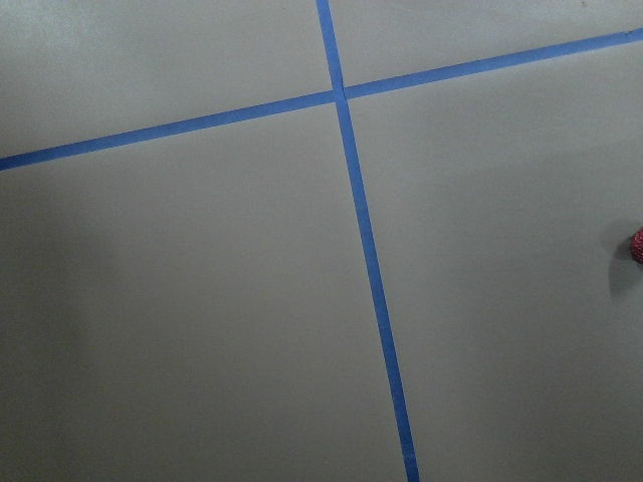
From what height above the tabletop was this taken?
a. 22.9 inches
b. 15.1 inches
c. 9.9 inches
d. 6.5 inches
b

